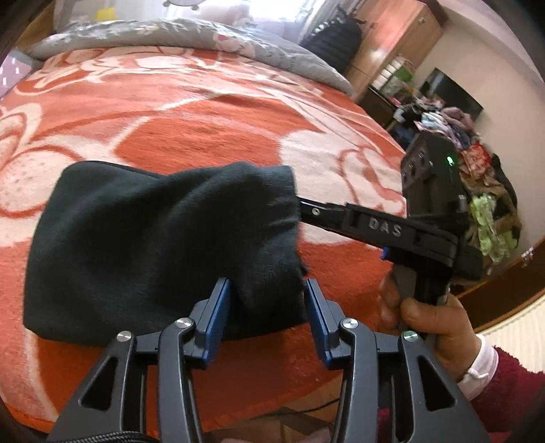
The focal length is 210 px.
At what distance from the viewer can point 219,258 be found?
0.443ft

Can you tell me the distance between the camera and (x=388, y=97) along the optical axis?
1.602 metres

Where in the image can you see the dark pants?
(153, 239)

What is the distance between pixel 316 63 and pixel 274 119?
85.6cm

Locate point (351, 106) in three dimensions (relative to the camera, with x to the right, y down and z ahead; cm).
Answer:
(42.4, -62.2, 86.7)

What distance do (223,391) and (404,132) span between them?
2317 mm

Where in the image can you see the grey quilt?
[191,37]

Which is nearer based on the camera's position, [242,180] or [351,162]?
[242,180]

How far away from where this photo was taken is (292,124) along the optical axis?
1.518ft

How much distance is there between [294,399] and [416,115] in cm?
219.5

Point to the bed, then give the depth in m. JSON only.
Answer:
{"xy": [191, 112], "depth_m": 0.345}

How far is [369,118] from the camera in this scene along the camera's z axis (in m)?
0.870

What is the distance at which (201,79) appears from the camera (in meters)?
0.459

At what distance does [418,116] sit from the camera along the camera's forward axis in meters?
1.361

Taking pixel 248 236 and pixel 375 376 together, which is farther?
pixel 248 236

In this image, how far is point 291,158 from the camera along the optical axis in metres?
0.369

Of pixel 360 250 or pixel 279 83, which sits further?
pixel 279 83

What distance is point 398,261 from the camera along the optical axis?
0.136m

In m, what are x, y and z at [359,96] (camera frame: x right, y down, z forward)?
(1.017, -1.460, 1.817)

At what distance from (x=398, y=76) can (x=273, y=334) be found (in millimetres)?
2594
